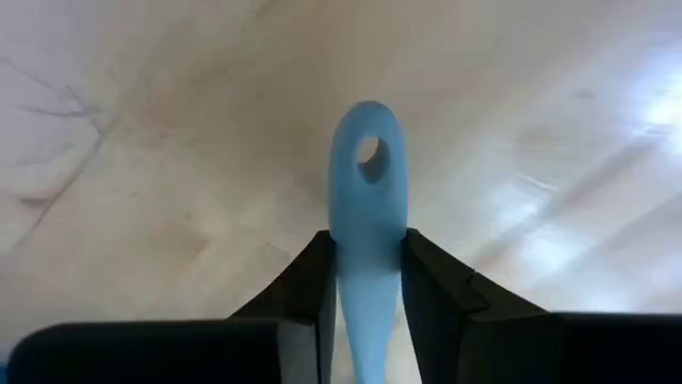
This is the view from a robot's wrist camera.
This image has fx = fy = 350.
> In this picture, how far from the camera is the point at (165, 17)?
~7.8 centimeters
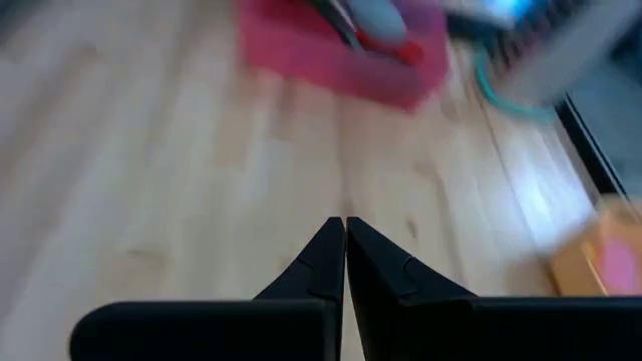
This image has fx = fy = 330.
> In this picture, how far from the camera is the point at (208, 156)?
~31.5 centimeters
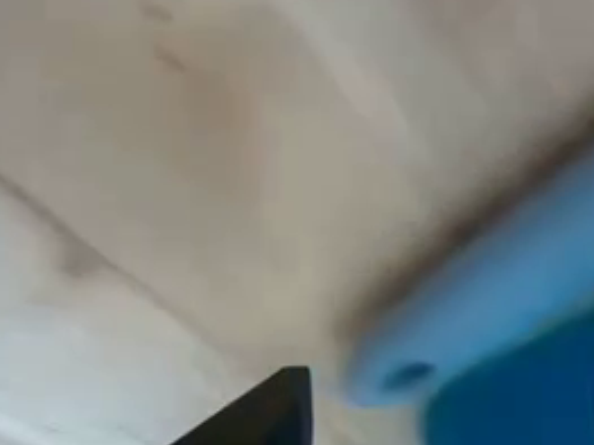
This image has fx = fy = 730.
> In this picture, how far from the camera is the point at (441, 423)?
~15.0 centimeters
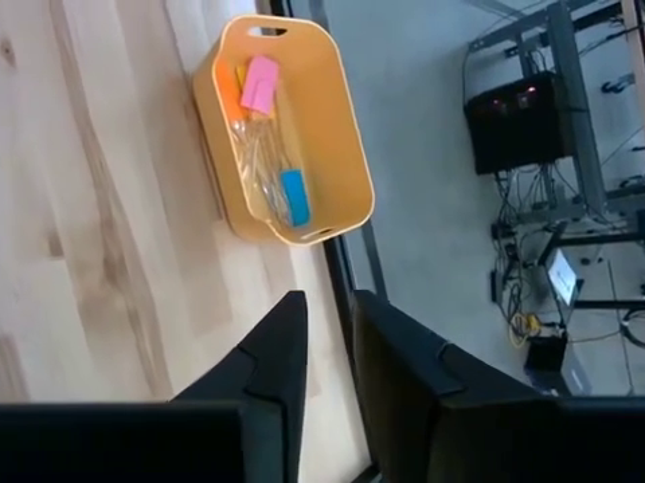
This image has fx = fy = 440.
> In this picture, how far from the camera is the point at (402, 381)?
~7.4 centimeters
